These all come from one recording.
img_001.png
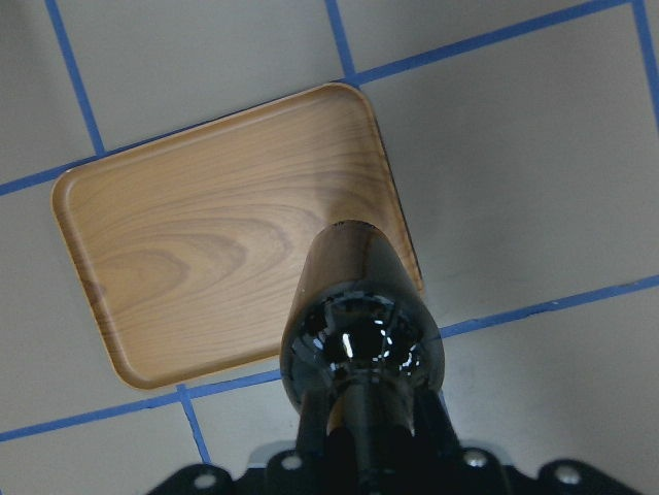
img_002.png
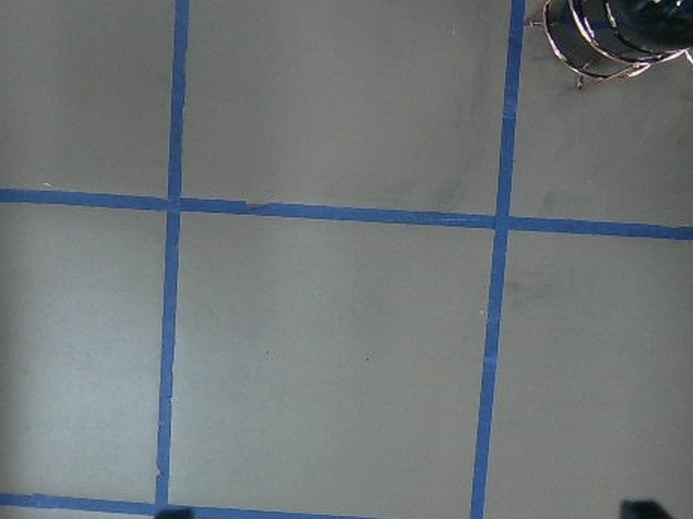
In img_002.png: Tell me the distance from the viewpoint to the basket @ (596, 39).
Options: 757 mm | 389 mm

389 mm

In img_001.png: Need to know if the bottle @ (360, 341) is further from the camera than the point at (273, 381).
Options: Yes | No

No

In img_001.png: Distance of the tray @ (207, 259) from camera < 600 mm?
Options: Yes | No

Yes

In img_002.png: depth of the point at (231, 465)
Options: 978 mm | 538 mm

538 mm

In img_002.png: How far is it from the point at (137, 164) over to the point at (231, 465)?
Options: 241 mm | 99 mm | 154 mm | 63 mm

241 mm

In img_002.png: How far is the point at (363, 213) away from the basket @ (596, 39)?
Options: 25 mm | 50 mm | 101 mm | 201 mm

201 mm

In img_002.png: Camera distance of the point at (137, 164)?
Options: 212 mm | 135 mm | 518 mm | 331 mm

518 mm

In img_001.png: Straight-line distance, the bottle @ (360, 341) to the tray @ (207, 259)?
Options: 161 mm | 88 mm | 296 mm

296 mm

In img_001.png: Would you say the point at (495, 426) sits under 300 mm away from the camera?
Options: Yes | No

No

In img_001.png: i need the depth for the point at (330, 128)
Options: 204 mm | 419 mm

419 mm

